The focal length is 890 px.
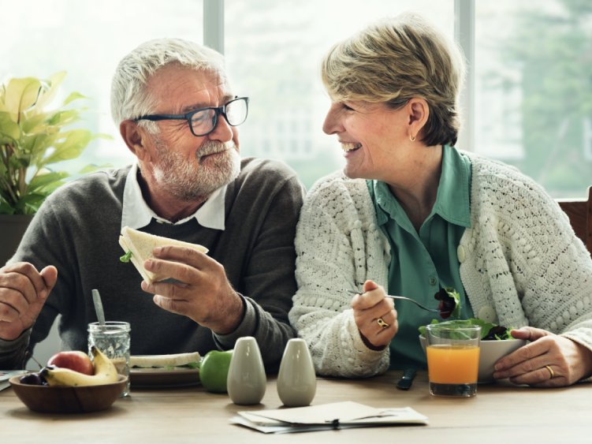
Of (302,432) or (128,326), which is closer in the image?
(302,432)

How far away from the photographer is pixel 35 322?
212 cm

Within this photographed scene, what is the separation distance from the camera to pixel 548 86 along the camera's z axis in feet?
10.8

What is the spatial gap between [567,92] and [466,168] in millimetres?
1348

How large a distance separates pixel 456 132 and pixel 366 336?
666mm

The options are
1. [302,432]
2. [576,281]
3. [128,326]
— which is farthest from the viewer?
[576,281]

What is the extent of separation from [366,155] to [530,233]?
0.41 m

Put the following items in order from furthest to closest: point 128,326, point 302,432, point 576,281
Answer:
point 576,281
point 128,326
point 302,432

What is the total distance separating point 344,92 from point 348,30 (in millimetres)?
1149

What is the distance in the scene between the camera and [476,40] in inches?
125

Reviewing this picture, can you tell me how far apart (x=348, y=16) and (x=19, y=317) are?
1798 millimetres

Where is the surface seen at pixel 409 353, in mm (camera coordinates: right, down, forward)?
(258, 299, 2026)

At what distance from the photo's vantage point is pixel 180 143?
2.15 meters

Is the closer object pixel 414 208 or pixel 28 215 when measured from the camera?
pixel 414 208

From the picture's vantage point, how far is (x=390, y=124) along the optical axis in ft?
6.83

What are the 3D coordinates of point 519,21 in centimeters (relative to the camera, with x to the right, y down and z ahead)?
(80, -72, 321)

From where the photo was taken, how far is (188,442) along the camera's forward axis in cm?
131

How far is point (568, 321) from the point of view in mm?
1944

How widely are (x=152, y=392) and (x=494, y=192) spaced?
2.99 ft

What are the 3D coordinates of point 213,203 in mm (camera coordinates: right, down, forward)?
(-202, -44, 2175)

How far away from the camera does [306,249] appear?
205cm

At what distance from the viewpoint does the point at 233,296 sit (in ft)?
5.93

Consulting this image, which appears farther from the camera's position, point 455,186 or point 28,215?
point 28,215
